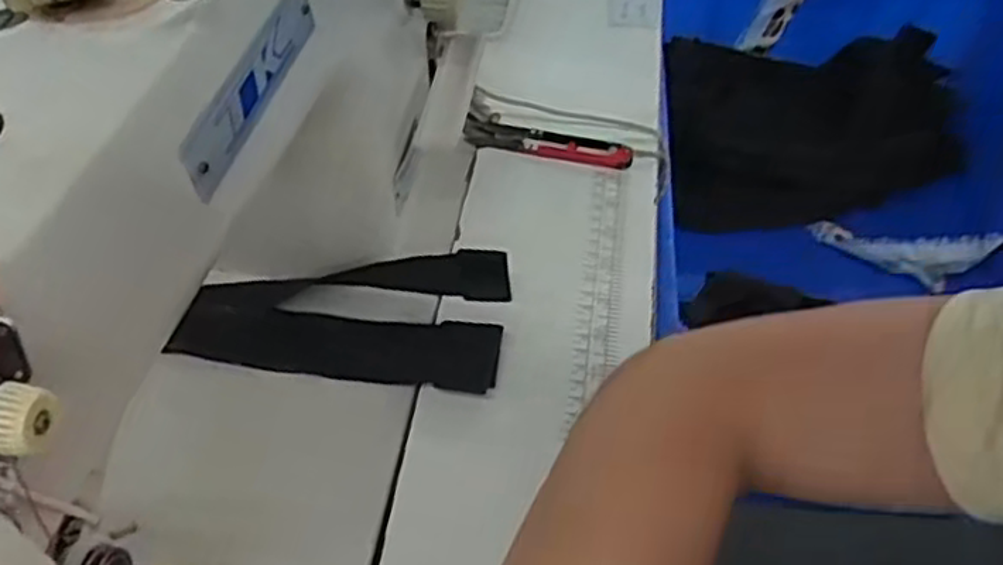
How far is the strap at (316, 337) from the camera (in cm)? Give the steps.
Endpoints: (195, 296), (503, 329)
Physical size ~ 15.6 cm
Size in pixels = sqrt((503 - 195)**2 + (329 - 296)**2) = 310 px
Focal length ~ 890 px
Depth = focal length * physical size / size in pixels = 890 * 15.6 / 310 = 44.8 cm
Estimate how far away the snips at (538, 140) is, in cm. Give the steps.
Endpoints: (463, 128), (631, 163)
Physical size ~ 10.7 cm
Size in pixels = sqrt((631 - 463)**2 + (163 - 128)**2) = 172 px
Depth = focal length * physical size / size in pixels = 890 * 10.7 / 172 = 55.4 cm
